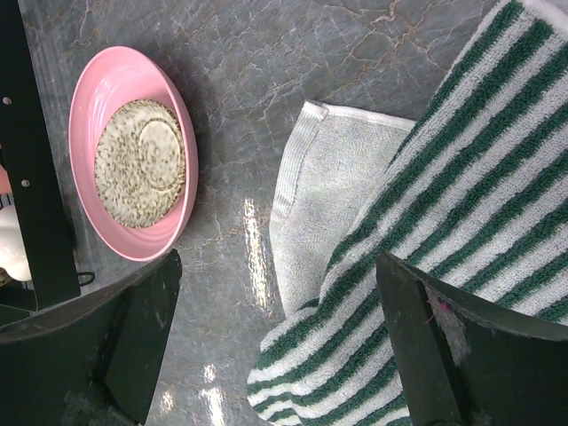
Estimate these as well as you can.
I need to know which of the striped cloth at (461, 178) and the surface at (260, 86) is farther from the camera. The surface at (260, 86).
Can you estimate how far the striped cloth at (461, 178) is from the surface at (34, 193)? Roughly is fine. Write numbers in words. Four hundred fifty-two millimetres.
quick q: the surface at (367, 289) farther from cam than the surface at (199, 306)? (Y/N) N.
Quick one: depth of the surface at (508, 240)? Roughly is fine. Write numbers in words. One hundred sixty-nine millimetres.
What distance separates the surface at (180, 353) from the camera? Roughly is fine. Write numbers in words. Three hundred seventy-seven millimetres.
